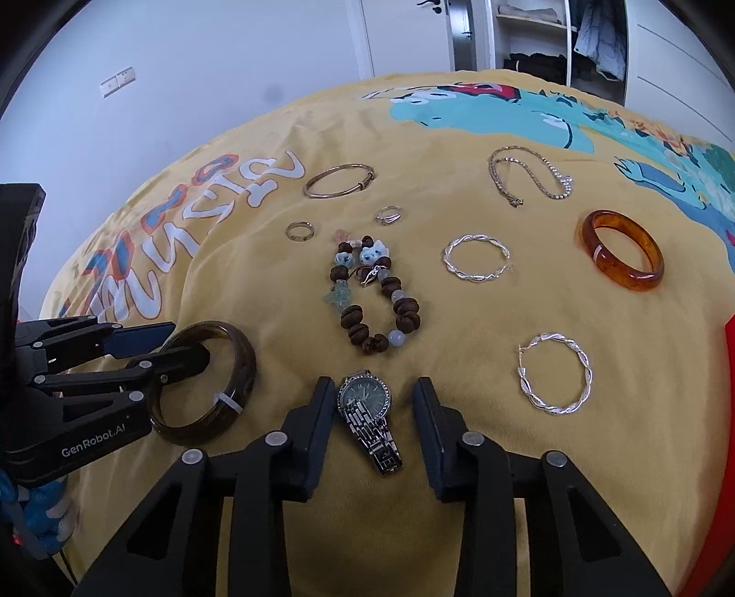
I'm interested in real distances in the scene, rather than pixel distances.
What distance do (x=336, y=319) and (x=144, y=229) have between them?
0.984 ft

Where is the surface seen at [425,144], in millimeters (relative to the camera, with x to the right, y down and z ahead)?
(53, -175, 254)

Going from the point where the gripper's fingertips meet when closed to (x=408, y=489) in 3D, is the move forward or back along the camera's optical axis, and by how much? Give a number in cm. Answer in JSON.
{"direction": "back", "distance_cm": 4.0}

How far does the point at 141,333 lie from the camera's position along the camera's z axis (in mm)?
131

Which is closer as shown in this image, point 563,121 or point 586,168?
point 586,168

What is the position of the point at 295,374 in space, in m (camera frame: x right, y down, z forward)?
(-0.036, 0.027, 0.123)

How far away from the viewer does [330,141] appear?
0.300m

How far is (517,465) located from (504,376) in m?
0.051

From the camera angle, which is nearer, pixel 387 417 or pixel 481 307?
pixel 387 417

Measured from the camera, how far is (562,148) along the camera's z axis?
217 mm

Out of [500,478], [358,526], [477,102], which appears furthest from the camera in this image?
[477,102]

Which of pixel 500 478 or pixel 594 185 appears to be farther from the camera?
pixel 594 185

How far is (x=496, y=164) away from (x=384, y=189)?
0.107 m

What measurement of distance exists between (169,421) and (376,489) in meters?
0.109

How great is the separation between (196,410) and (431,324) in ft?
0.402

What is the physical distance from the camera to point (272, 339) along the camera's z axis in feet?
0.443

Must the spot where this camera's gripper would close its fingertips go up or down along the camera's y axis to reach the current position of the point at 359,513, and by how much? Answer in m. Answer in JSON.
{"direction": "down", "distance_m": 0.037}

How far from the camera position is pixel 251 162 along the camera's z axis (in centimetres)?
29.8

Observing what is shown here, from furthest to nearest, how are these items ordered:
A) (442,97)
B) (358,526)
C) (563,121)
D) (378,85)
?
(378,85) > (442,97) > (563,121) > (358,526)

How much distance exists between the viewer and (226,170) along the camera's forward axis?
0.303 metres

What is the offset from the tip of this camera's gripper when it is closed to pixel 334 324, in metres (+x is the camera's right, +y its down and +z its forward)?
(-0.021, -0.031, 0.011)

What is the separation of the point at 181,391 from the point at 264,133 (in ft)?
1.463

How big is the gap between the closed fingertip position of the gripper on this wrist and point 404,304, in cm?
4.3

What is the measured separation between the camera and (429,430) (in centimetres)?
8.3

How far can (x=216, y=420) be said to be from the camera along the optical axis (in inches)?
4.19

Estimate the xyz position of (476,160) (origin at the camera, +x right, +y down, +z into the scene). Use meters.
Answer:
(0.094, -0.141, 0.221)

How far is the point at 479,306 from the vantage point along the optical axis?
0.133 meters
